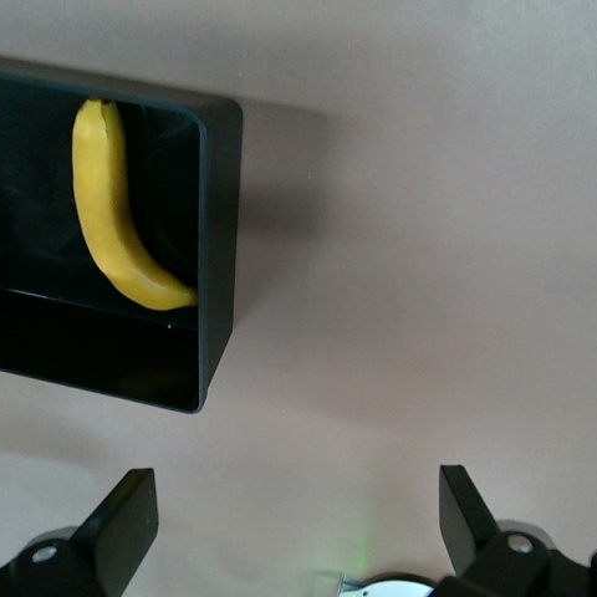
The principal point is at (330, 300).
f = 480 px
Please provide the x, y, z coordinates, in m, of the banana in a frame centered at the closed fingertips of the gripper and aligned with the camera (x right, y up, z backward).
(-0.167, 0.101, -0.240)

